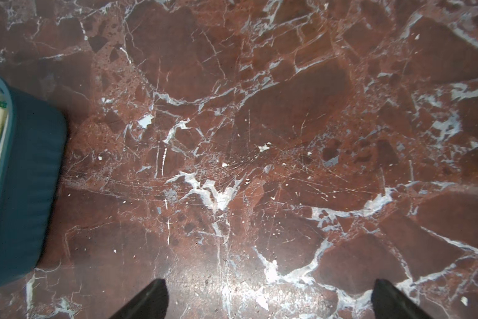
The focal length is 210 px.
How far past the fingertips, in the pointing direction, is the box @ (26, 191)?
The box @ (26, 191): 13.7 cm.
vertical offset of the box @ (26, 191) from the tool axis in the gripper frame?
The gripper should go 4.0 cm down.
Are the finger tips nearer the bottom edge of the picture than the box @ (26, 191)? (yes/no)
Yes.
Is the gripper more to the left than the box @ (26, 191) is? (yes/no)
No
